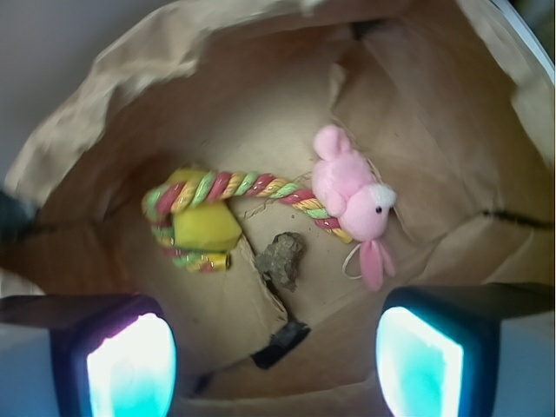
the surface at (186, 340) depth from viewpoint	0.236 m
the surface at (168, 272) to the surface at (384, 69) depth separation	0.033 m
the surface at (500, 227) camera range	0.179 m
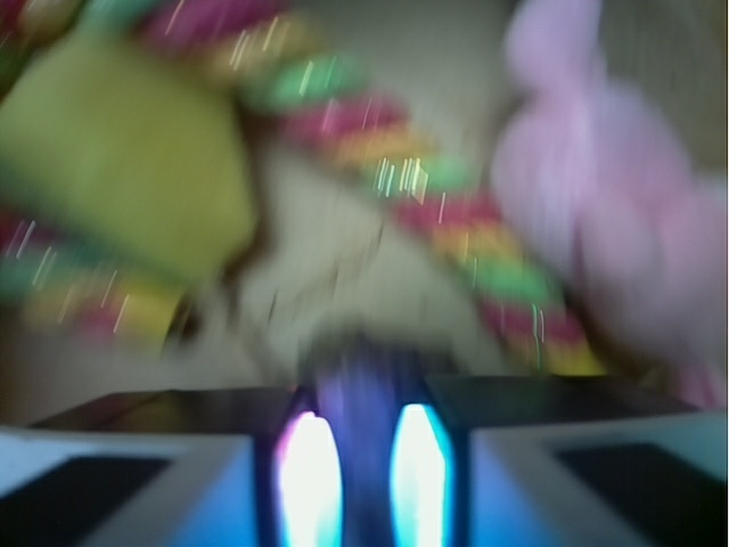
the surface at (423, 310) depth from viewpoint	0.095 m
the surface at (231, 361) to the surface at (95, 63) depth separation	0.038 m
the surface at (474, 165) camera range	0.095 m
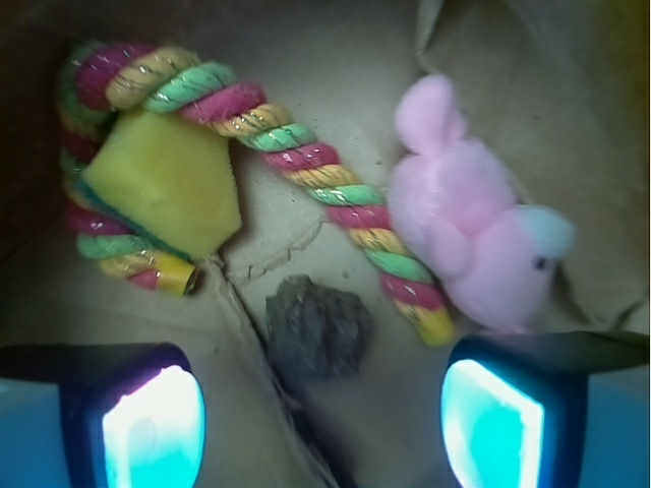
the surface at (69, 338) depth from viewpoint	0.136 m
the surface at (333, 227) to the surface at (484, 154) depth separation	0.028 m
the surface at (293, 443) camera range	0.122 m
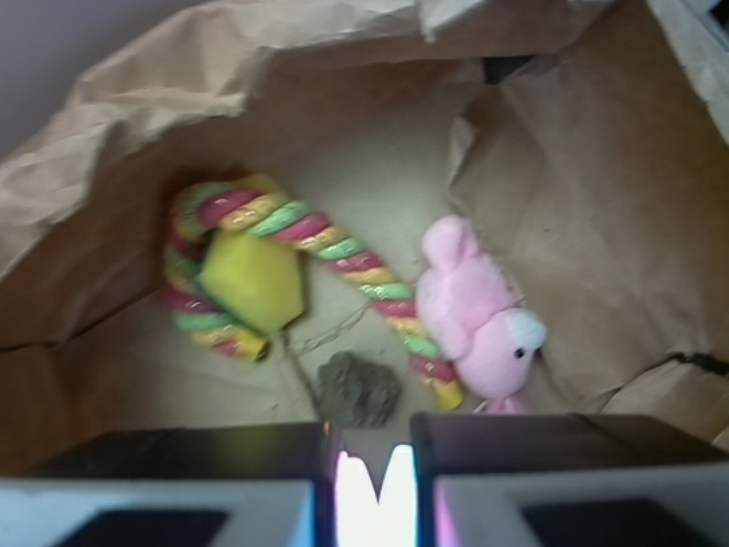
the surface at (455, 316) depth from viewpoint	0.182 m
the surface at (708, 67) camera range	0.092 m
